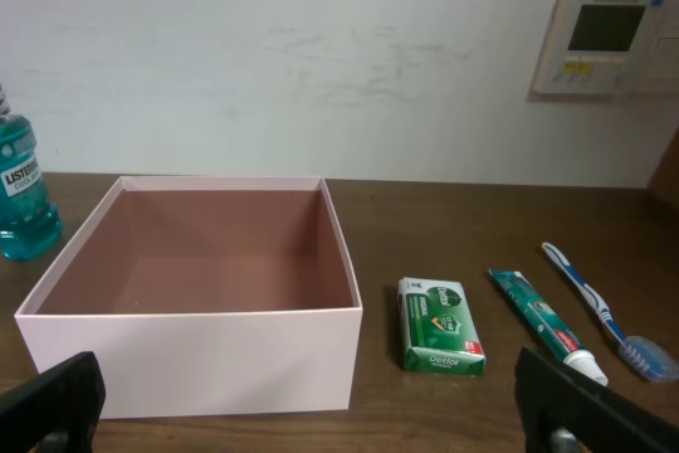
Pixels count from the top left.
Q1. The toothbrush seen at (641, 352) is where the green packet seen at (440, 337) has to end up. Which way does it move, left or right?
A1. right

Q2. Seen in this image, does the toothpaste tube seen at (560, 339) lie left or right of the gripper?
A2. right

